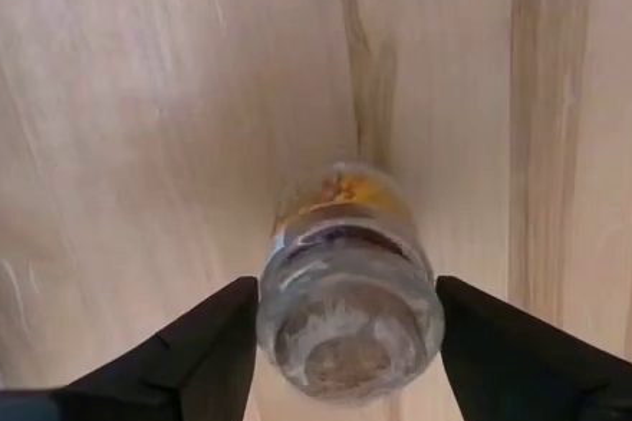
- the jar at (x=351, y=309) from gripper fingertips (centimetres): 2.3
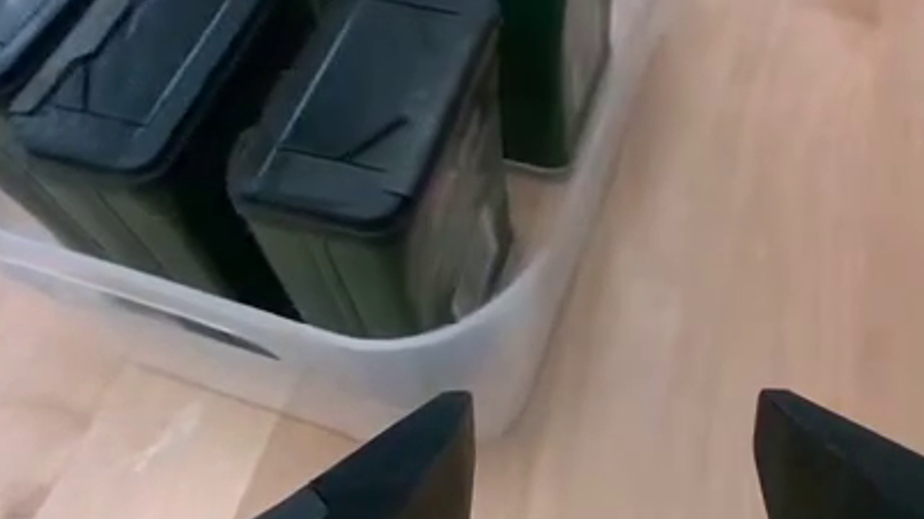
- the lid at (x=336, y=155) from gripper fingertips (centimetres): 6.0
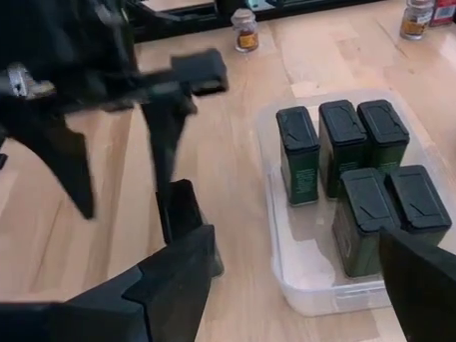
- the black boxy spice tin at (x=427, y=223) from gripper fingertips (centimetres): 15.1
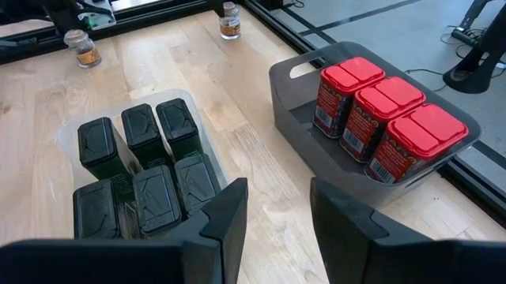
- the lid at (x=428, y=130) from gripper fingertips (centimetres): 20.0
